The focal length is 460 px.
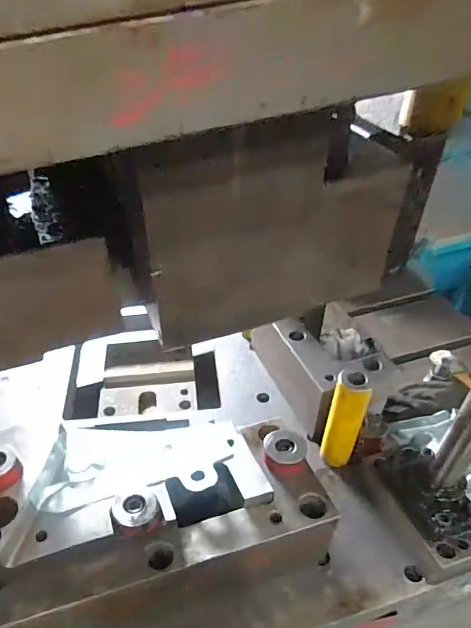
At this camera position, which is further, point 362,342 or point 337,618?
point 362,342

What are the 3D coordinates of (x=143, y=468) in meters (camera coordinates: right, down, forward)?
(-0.096, 0.166, 0.442)

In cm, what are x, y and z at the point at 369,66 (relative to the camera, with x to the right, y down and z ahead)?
(3.4, -6.0, 14.9)

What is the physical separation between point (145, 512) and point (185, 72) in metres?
0.357

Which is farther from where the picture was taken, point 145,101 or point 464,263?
point 464,263

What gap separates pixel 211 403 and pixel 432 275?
1728mm

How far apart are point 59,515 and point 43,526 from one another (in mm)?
17

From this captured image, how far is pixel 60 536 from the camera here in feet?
1.205

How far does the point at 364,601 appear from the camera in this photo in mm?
443

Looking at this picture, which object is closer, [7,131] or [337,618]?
[7,131]

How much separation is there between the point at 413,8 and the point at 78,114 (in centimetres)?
8.9

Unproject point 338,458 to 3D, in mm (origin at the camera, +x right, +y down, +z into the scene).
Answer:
(127, 189, 556)

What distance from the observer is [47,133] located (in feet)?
0.399

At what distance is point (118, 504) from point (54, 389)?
365 mm

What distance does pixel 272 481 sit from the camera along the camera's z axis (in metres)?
0.438

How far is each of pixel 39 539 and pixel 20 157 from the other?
36.3 cm

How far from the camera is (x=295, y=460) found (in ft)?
1.499

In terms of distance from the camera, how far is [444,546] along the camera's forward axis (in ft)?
1.509

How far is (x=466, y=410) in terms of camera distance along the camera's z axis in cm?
42.2

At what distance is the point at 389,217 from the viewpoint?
0.299 meters

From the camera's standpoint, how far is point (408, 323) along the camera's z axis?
1048 mm

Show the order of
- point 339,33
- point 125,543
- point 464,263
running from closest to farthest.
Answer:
point 339,33 < point 125,543 < point 464,263

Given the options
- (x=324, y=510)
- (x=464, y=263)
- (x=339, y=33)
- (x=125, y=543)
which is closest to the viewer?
(x=339, y=33)
